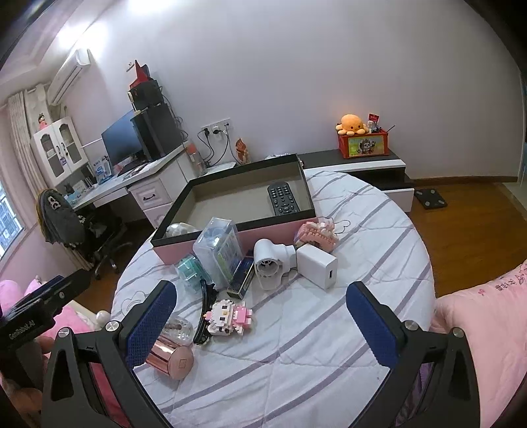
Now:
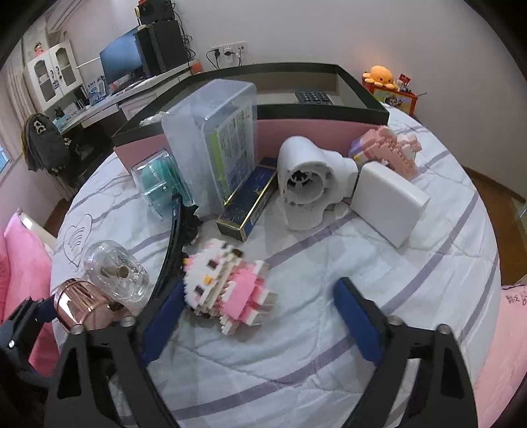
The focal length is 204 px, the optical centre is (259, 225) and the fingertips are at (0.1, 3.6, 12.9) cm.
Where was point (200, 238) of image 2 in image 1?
[218, 300]
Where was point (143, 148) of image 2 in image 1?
[176, 251]
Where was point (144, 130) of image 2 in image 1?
[174, 239]
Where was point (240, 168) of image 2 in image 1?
[234, 261]
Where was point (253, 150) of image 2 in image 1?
[240, 250]
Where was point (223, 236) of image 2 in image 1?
[230, 297]
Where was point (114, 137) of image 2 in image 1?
[151, 241]
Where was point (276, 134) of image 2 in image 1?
[251, 237]
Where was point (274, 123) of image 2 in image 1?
[249, 232]
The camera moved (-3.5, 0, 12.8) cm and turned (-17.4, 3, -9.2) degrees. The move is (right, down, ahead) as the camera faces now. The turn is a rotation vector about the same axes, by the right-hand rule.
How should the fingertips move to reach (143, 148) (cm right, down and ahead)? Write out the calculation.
Same point in image 1: (176, 251)
Lens distortion: too large to triangulate
Depth ~ 17.4 cm
Right of the camera ~ -12.0 cm
Down from the camera ~ -7.9 cm
From the fingertips = (right, down, depth) - fingertips = (-12.0, -7.9, 17.4) - (0.1, 3.6, 12.9) = (-12.1, -11.5, 4.5) cm
Between the fingers? no
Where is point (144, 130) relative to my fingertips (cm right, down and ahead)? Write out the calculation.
Same point in image 1: (174, 239)
Lens distortion: too large to triangulate
Depth ~ 15.8 cm
Right of the camera ~ -11.1 cm
Down from the camera ~ -9.2 cm
From the fingertips = (right, down, depth) - fingertips = (-11.1, -9.2, 15.8) - (0.1, 3.6, 12.9) = (-11.2, -12.8, 2.9) cm
Between the fingers? no
